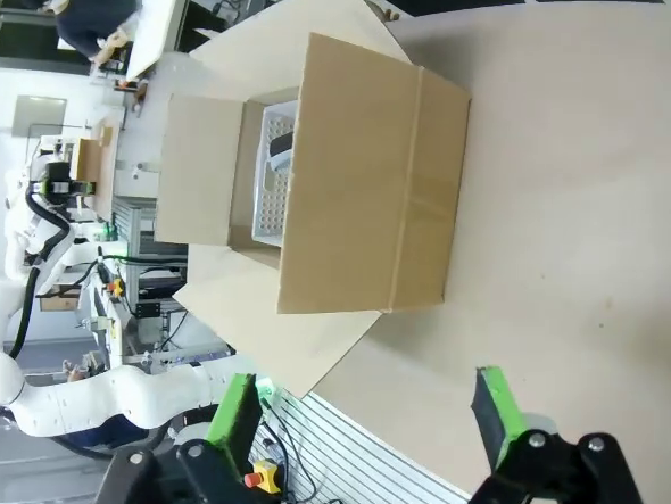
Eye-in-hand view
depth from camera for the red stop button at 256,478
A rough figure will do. 94 cm
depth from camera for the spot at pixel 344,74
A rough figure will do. 32 cm
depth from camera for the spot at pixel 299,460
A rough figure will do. 92 cm
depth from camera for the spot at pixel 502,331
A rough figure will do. 42 cm
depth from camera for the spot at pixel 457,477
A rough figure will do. 45 cm
